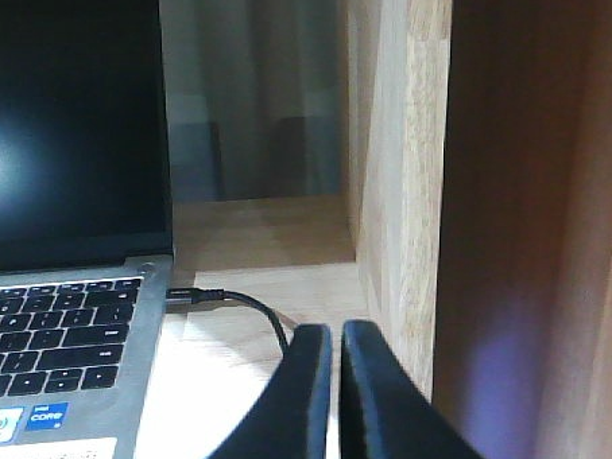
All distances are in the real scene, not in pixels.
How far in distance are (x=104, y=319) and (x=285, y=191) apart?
26.3 centimetres

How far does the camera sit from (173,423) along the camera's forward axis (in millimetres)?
359

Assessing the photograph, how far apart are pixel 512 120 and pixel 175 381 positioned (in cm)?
27.5

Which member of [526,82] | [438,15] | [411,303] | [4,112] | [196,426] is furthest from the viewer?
[4,112]

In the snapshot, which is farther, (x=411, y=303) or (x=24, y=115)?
(x=24, y=115)

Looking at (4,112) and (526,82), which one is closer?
(526,82)

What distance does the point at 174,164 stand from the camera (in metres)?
0.613

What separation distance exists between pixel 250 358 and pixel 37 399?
0.115 metres

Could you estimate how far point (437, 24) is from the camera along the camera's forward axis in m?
0.252

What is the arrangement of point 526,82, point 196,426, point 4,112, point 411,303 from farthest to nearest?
point 4,112, point 526,82, point 196,426, point 411,303

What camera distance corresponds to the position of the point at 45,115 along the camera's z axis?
0.490 m

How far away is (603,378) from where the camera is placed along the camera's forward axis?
376 millimetres

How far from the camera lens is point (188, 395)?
37.6 cm

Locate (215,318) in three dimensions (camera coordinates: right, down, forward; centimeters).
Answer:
(-5.9, 5.8, 44.2)

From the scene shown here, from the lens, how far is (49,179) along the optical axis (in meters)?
0.491

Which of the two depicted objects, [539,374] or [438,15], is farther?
[539,374]

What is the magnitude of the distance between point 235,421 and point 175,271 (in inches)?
6.89

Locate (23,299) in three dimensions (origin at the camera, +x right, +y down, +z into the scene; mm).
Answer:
(-184, 46, 451)

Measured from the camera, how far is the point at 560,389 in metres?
0.433

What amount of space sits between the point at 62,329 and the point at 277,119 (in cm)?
29.2

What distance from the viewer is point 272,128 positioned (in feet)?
2.067

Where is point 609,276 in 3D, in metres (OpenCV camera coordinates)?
(0.163, 0.025, 0.355)

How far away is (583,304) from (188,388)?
0.232 metres
